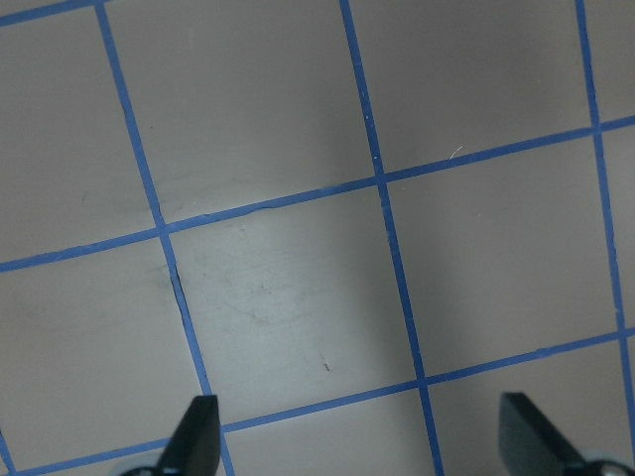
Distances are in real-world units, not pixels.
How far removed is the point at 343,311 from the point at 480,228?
0.178m

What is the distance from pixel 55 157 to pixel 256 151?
0.209 m

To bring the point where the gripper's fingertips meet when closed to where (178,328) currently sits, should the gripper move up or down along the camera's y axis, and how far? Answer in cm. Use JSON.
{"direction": "down", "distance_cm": 4.3}

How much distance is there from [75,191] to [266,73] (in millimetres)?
235

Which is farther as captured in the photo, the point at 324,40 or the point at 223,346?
the point at 223,346

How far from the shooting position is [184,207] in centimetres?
49.0

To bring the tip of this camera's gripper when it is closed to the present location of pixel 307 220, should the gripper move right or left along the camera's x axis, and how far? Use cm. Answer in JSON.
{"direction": "left", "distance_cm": 2.8}

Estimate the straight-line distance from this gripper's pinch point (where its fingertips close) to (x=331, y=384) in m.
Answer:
0.381

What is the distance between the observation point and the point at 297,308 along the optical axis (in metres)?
0.511

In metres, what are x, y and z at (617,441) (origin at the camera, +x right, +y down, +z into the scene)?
(0.358, 0.248, 0.552)

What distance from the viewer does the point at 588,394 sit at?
0.541m

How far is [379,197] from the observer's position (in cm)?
49.8

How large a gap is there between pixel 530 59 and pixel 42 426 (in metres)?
0.672

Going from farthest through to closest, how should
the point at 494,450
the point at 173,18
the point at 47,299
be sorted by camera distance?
the point at 494,450
the point at 47,299
the point at 173,18

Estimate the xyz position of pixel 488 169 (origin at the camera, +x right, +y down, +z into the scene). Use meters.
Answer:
(0.181, -0.074, 0.499)

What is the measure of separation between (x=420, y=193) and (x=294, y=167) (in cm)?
14.0

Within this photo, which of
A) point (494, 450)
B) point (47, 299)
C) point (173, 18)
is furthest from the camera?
point (494, 450)

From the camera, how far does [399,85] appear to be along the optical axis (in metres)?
0.482

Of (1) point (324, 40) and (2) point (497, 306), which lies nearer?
(1) point (324, 40)

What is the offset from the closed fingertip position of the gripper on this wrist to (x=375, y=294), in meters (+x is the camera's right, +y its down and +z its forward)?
(0.048, 0.005, 0.353)

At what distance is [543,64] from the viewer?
48.6 centimetres

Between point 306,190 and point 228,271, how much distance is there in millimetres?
122

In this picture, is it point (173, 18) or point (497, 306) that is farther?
point (497, 306)

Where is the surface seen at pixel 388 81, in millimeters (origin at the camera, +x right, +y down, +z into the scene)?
(70, -163, 481)

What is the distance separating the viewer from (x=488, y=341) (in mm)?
527

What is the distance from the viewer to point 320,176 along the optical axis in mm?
492

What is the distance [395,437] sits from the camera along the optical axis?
538 mm
